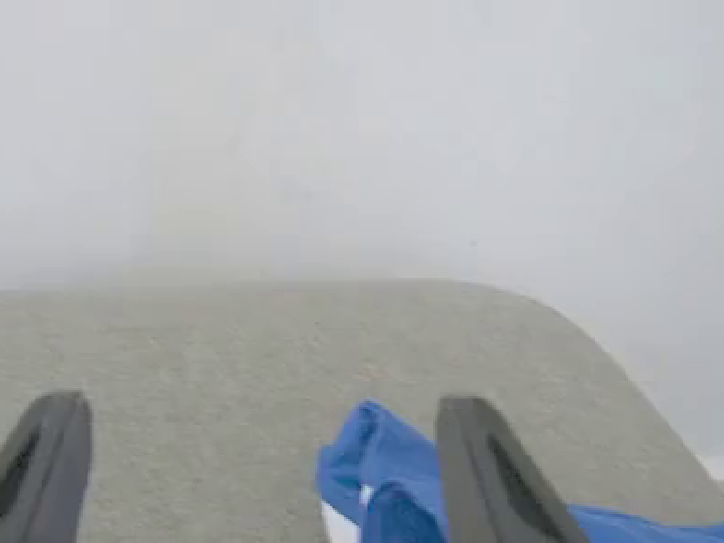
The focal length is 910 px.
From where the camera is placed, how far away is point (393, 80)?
1.748ft

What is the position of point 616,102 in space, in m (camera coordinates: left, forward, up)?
(-0.151, 0.574, 0.102)

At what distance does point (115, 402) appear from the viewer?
35.2 cm

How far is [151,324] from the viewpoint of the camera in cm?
40.8

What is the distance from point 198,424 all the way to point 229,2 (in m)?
0.242

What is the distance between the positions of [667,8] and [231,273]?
0.301m

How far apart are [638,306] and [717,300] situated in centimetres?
6.5

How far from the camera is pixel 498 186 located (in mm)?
592

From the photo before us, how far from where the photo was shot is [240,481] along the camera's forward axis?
0.329 meters

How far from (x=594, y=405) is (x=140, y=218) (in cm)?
28.0

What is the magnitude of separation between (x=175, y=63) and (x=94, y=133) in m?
0.061

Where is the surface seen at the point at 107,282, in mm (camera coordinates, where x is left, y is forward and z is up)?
(161, 561, -7)

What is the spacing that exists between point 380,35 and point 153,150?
0.469ft

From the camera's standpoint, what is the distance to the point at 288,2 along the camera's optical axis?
49.1 cm

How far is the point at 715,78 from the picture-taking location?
1.908 ft

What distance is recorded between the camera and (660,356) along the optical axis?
0.724m

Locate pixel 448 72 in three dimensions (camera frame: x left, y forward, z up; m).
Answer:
(-0.048, 0.538, 0.114)

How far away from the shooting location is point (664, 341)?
71.4 centimetres
